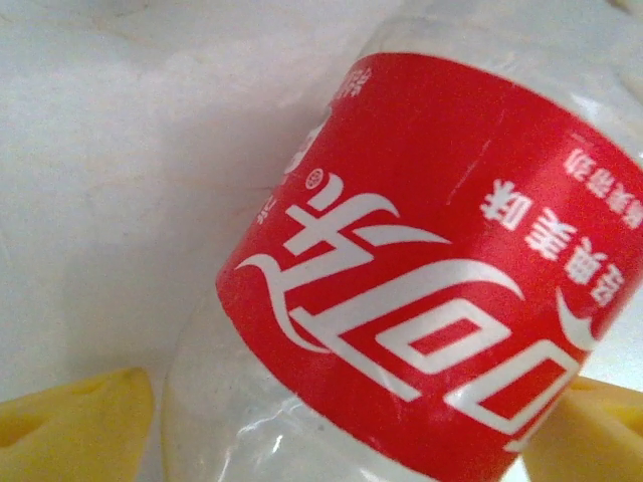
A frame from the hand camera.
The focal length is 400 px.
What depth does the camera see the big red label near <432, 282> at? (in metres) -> About 0.053 metres.
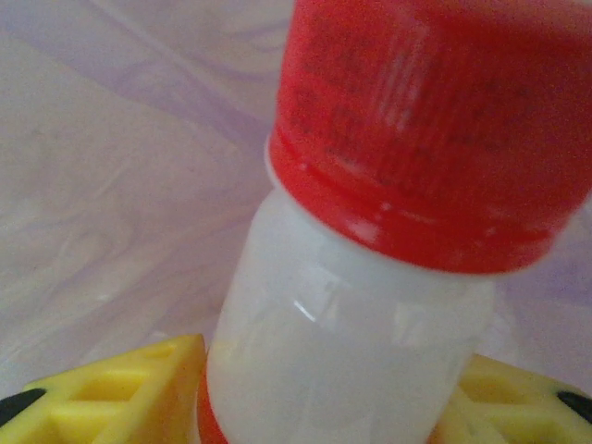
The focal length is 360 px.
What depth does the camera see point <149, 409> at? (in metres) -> About 0.061 metres.
